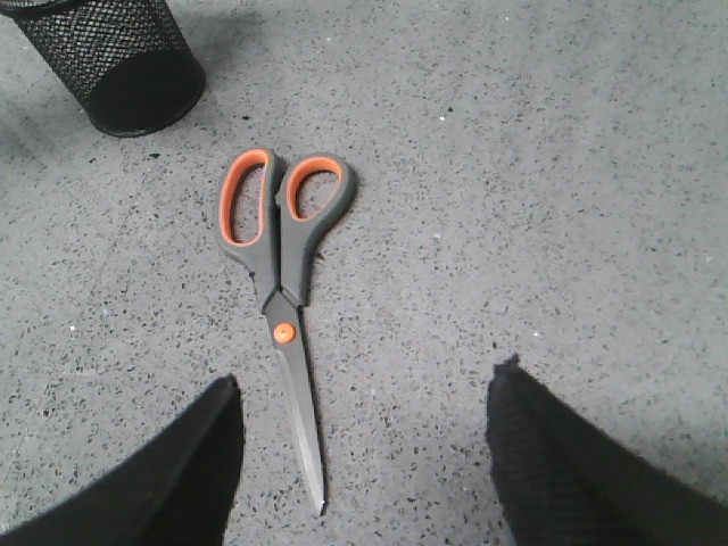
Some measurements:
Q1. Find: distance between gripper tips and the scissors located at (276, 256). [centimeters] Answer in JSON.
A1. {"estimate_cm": 18.0}

